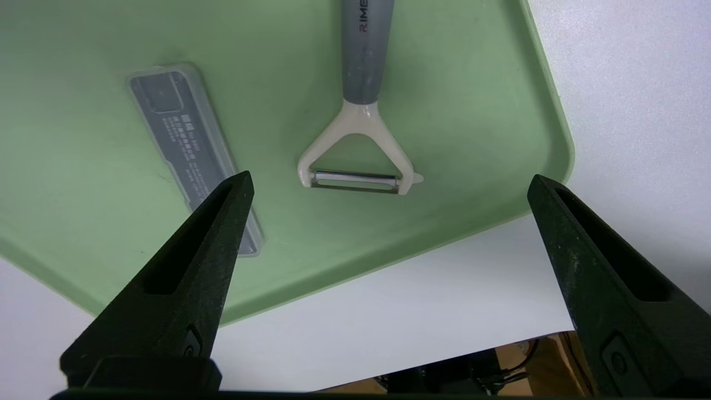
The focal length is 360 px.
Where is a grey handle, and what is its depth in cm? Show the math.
Position in the image: (359, 54)
Edges: (341, 52), (386, 52)
Size in the image = 386 - 341 = 45 px
Real size: about 2.0 cm
Distance from the camera = focal length * real size / size in the image = 360 * 2.0 / 45 = 16.0 cm
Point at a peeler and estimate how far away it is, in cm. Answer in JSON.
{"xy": [361, 110], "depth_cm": 18.0}
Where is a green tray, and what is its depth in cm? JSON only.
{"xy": [92, 204], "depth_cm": 25.0}
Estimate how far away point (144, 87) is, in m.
0.181
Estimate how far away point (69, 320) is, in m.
0.342
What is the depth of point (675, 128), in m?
0.181
